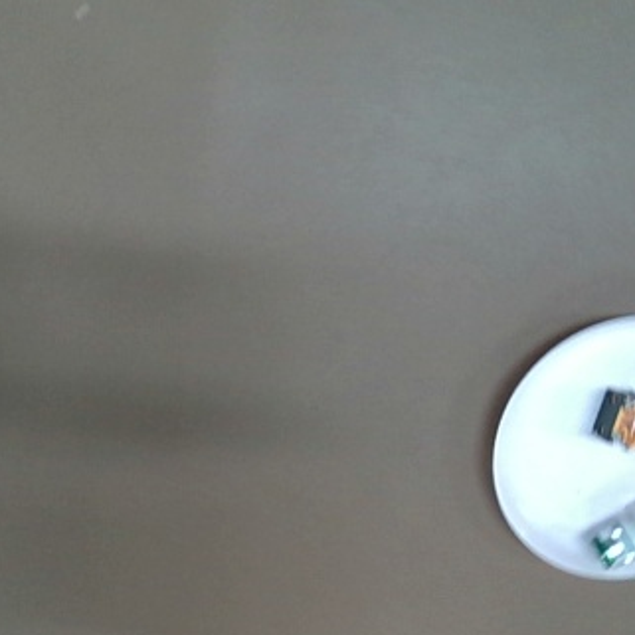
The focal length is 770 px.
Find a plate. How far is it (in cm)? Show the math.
Pixel: (562, 481)
Edge pixels: (631, 317), (631, 578)
Span in the image = 578 - 317 = 261 px
Physical span ≈ 18.2 cm
Depth = focal length × physical span / span in the image = 770 × 18.2 / 261 = 53.7 cm
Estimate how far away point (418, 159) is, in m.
0.475
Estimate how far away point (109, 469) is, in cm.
54.0
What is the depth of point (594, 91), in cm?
46.2
